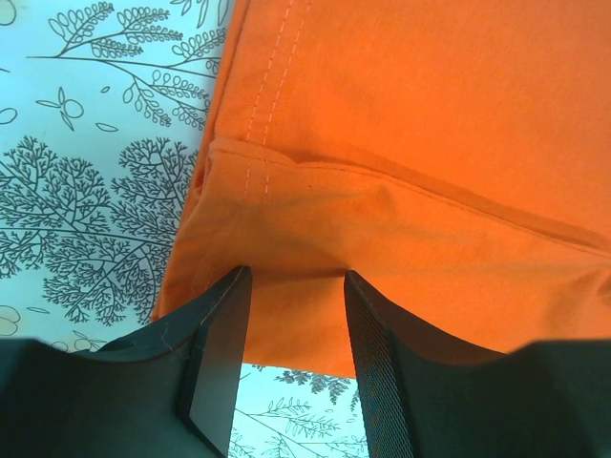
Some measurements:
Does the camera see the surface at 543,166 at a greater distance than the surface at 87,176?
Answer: Yep
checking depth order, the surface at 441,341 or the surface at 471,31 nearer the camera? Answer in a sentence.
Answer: That's the surface at 441,341.
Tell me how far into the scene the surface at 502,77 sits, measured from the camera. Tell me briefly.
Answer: 138 millimeters.
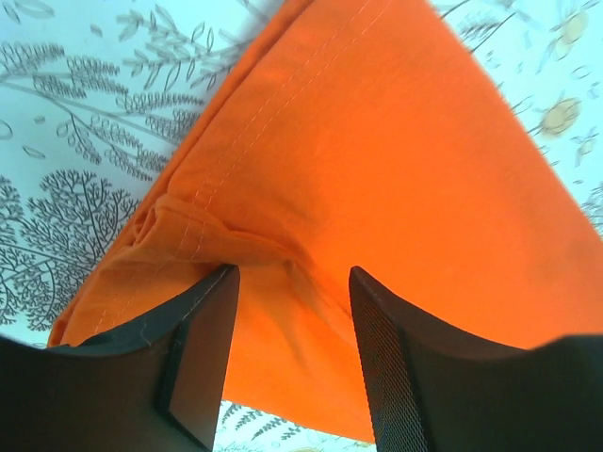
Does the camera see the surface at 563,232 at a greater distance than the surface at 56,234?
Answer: Yep
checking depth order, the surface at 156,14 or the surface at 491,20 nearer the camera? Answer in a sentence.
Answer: That's the surface at 156,14.
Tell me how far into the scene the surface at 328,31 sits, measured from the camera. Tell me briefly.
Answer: 120 millimeters.
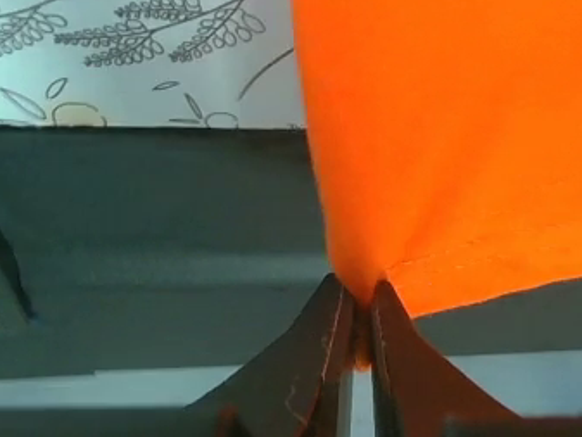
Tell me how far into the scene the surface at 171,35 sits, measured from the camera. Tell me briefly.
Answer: 130 millimeters.
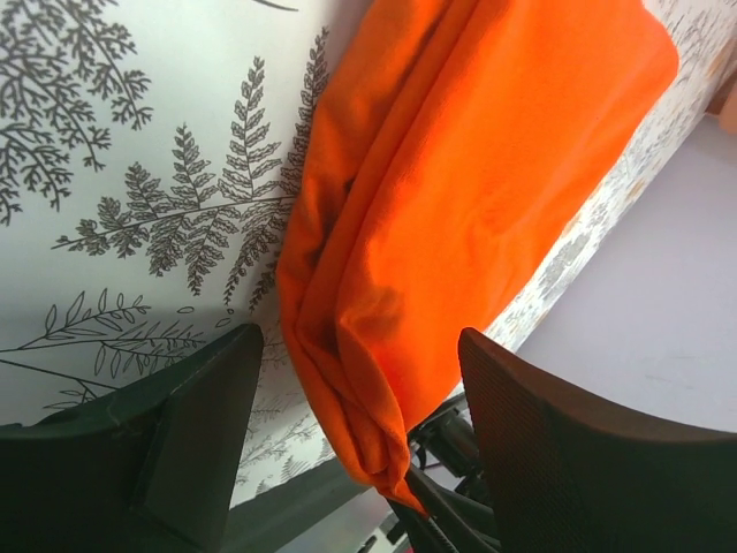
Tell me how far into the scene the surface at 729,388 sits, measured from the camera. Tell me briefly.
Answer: 663 millimeters.
